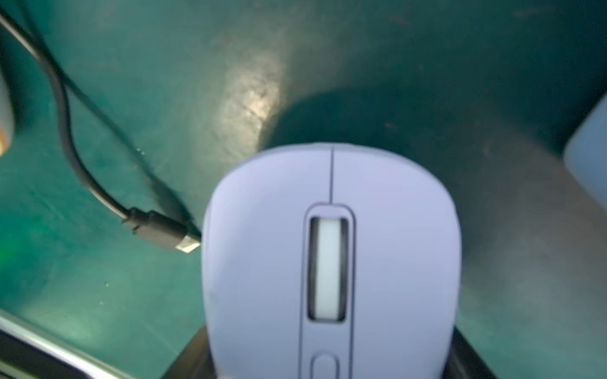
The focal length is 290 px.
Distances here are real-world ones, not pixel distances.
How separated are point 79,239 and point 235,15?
0.112 meters

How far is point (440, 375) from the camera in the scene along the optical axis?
0.077 meters

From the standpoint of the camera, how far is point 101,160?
101 mm

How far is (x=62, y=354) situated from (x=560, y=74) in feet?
0.824

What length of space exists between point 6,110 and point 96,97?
2.5 cm

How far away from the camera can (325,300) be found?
0.220 feet

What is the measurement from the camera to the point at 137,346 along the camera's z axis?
0.163 metres

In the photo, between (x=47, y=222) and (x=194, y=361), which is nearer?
(x=194, y=361)

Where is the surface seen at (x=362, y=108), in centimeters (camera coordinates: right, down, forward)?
(1.6, -2.0, 7.3)

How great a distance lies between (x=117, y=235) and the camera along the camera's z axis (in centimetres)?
12.0

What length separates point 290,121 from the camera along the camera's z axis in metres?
0.079

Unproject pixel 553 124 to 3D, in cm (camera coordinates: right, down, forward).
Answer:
(6.2, -1.5, 6.5)

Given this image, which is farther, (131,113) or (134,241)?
(134,241)

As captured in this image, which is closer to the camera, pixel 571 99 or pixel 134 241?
pixel 571 99

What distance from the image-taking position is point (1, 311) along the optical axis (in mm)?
171

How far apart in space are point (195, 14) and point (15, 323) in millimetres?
197

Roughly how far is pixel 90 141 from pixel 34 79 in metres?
0.022

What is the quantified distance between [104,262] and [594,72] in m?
0.174

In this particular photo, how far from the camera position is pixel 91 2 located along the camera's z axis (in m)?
0.073

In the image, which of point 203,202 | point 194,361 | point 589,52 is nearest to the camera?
point 589,52

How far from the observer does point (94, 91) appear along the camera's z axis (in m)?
0.087

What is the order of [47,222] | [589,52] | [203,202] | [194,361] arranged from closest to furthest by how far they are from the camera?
[589,52] → [194,361] → [203,202] → [47,222]

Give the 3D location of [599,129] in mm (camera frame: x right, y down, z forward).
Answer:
(63, -12, 56)
